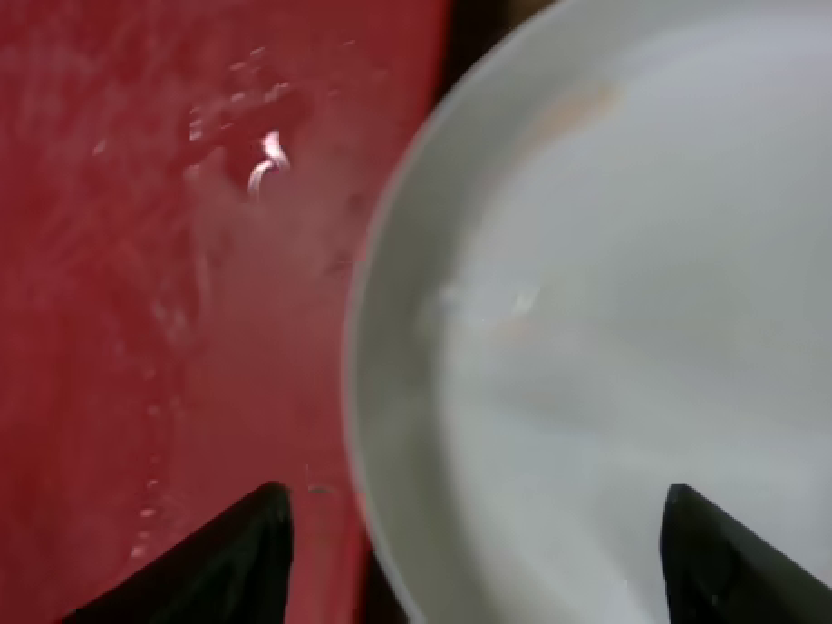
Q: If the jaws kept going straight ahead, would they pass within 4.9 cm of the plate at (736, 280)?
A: No
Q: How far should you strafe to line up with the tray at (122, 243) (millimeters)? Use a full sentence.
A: With respect to the gripper tips, the lateral displacement of the tray at (122, 243) is 134 mm to the left.
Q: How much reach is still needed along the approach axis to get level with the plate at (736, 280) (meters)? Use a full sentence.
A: The forward distance from the fingertips along the gripper's axis to the plate at (736, 280) is 0.061 m.
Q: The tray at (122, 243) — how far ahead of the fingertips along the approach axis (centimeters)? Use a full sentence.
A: Along the tool axis, the tray at (122, 243) sits beyond the tool tip by 13.5 cm.
